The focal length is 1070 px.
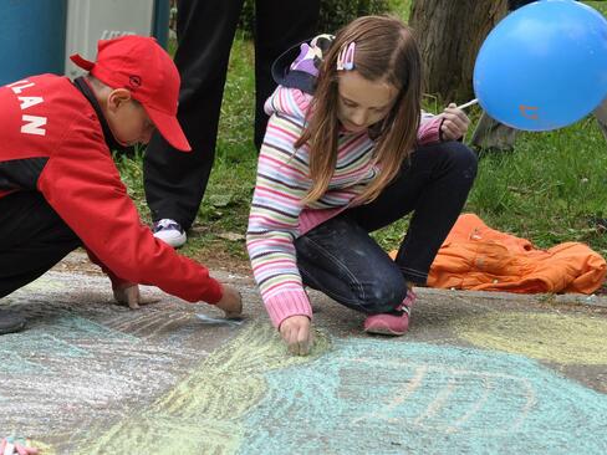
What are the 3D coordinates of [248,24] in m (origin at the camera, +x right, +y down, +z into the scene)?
(-0.43, -1.57, 8.23)

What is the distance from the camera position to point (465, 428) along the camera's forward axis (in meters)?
1.94

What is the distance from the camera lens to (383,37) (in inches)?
92.3

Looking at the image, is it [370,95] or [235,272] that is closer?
[370,95]

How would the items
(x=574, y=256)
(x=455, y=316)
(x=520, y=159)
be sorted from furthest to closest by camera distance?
(x=520, y=159)
(x=574, y=256)
(x=455, y=316)

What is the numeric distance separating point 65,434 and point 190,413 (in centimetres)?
24

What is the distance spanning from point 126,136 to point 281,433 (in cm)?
89

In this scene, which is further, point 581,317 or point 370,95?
point 581,317

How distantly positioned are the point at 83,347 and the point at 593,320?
1355 millimetres

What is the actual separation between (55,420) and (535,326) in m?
1.34

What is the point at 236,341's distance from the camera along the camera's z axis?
2.46m

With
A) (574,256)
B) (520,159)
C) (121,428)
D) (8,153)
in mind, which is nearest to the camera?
(121,428)

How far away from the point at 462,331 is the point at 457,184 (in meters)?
0.36

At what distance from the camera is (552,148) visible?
5.33 metres

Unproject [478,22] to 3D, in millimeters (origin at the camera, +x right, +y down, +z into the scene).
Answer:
(968, -1134, 5938)

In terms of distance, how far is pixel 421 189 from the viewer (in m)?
2.71

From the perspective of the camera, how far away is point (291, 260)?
2483mm

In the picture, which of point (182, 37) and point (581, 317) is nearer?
point (581, 317)

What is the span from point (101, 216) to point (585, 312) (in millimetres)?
1423

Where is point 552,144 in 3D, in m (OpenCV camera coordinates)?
(1.27, -0.42, 5.46)

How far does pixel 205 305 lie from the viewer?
283cm

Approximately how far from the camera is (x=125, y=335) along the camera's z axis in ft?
8.14

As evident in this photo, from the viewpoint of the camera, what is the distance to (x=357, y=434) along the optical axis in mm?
1893
